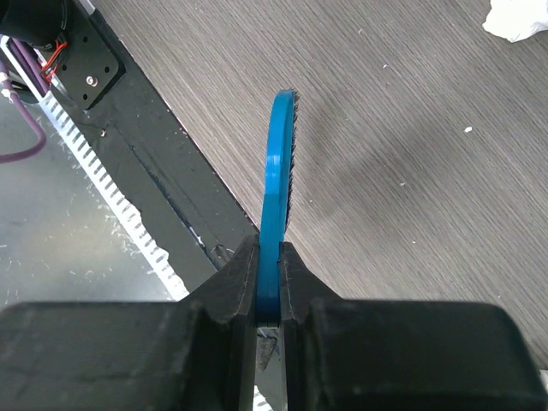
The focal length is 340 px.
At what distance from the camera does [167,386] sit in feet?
0.112

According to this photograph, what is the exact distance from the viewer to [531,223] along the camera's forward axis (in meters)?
0.248

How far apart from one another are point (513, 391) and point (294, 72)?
11.32 inches

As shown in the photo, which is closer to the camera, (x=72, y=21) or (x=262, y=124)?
(x=262, y=124)

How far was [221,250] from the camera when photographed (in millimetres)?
334

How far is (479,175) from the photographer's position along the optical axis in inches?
10.00

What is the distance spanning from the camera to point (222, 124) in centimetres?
31.4

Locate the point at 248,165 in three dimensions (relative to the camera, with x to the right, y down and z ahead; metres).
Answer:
(-0.025, -0.037, 0.312)

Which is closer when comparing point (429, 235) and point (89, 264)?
point (429, 235)

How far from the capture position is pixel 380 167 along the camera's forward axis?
27.6cm

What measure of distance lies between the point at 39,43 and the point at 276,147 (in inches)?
12.90

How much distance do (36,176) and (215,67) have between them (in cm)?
26.4

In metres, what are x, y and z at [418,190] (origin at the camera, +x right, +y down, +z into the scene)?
(0.115, -0.012, 0.269)

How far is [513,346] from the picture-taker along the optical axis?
32 mm

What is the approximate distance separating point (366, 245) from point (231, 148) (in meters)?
0.150

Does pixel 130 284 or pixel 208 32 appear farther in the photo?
pixel 130 284

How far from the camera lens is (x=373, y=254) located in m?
0.288

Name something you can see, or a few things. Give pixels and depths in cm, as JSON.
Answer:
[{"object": "white scrap", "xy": [518, 17], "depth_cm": 22.0}, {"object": "blue hand brush", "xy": [278, 162], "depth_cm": 15.3}]
